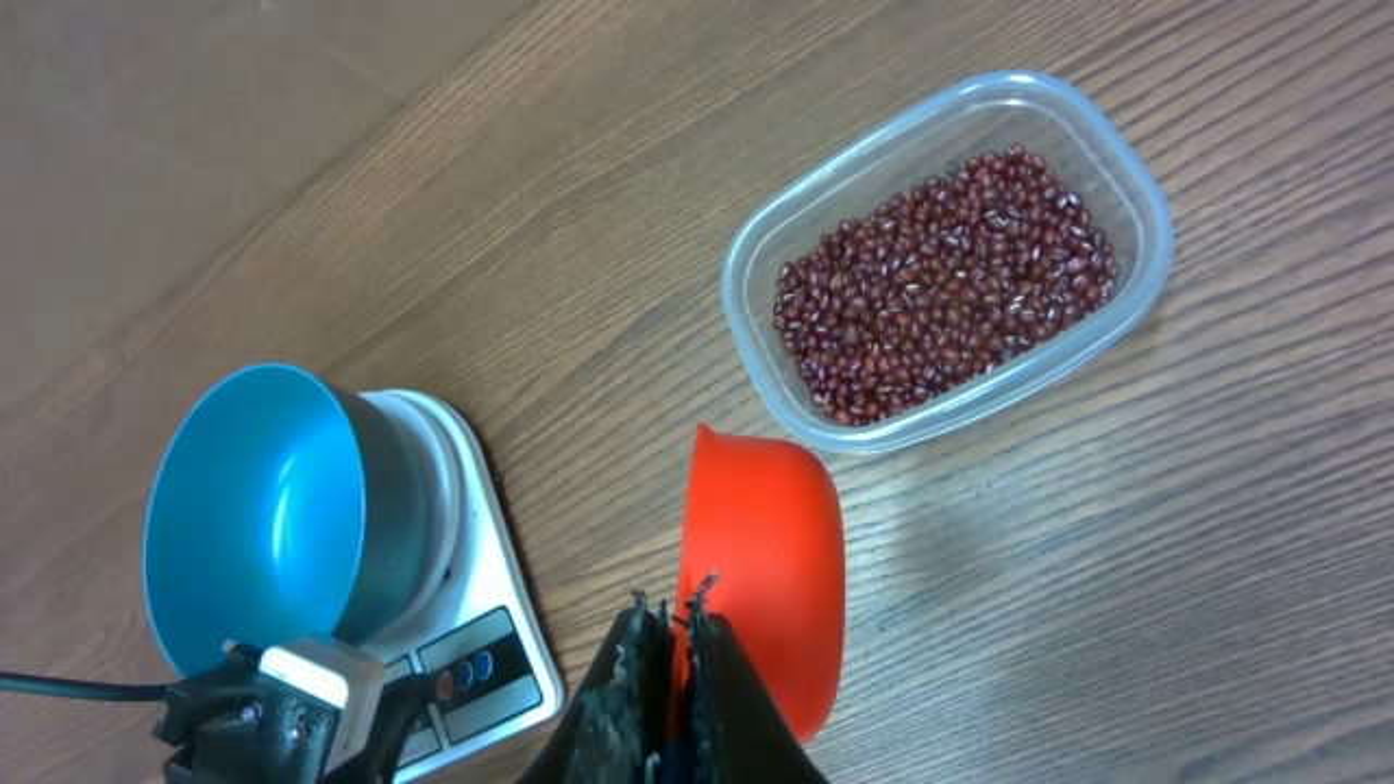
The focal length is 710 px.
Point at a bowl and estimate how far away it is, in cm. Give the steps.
Location: (1005, 107)
Opposite edges: (754, 384), (1133, 153)
Span in pixels = √((1133 − 754)² + (384 − 153)²) = 444 px
Actual span ≈ 15.8 cm
Depth = focal length × actual span ÷ span in pixels = 710 × 15.8 ÷ 444 = 25.3 cm
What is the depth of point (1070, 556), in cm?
29.5
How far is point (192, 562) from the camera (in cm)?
39.7
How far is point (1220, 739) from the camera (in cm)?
26.3
